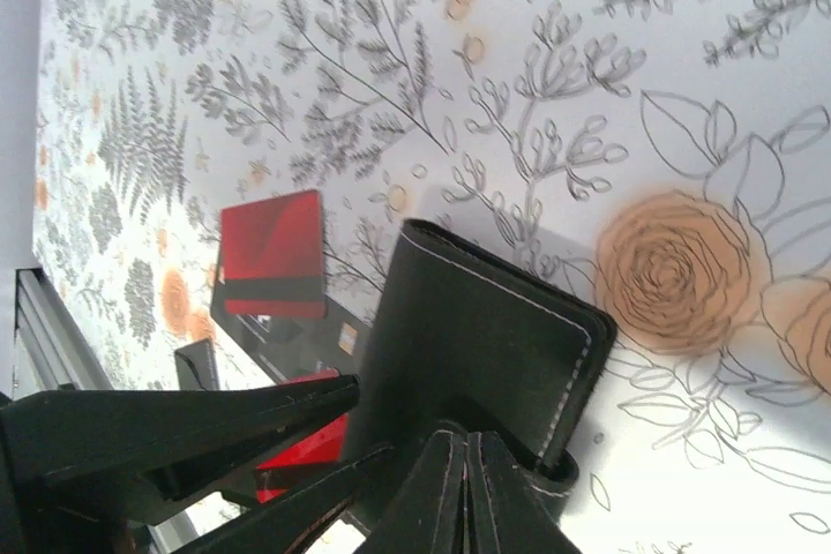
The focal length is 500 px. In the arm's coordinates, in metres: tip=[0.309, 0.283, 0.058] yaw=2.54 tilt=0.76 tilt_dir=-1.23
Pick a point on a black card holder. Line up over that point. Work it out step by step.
Black card holder: pixel (489, 346)
Going straight down, the gripper lands at: (556, 416)
Error right in the image ≈ -0.019 m
Error up in the image ≈ 0.016 m
Image right, in the arm's axes = (cos(yaw), sin(yaw)) = (cos(2.54), sin(2.54)) = (-0.824, 0.566)
Image up, in the arm's axes = (-sin(yaw), cos(yaw)) = (-0.566, -0.824)
Move = error right × image right + error up × image up = -0.019 × (-0.824, 0.566) + 0.016 × (-0.566, -0.824) = (0.007, -0.024) m
Target = tip + move = (0.309, 0.283) + (0.007, -0.024) = (0.316, 0.259) m
Distance to move = √(0.007² + (-0.024)²) = 0.025 m
Lined up before moving (within 0.02 m)? 0.025 ≥ 0.02, so no
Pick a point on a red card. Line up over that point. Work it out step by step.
Red card: pixel (271, 227)
Going straight down, the gripper lands at: (556, 416)
Error right in the image ≈ -0.153 m
Error up in the image ≈ 0.056 m
Image right, in the arm's axes = (cos(yaw), sin(yaw)) = (cos(2.54), sin(2.54)) = (-0.824, 0.566)
Image up, in the arm's axes = (-sin(yaw), cos(yaw)) = (-0.566, -0.824)
Move = error right × image right + error up × image up = -0.153 × (-0.824, 0.566) + 0.056 × (-0.566, -0.824) = (0.094, -0.133) m
Target = tip + move = (0.309, 0.283) + (0.094, -0.133) = (0.403, 0.150) m
Distance to move = √(0.094² + (-0.133)²) = 0.163 m
Lined up before moving (within 0.02 m)? 0.163 ≥ 0.02, so no
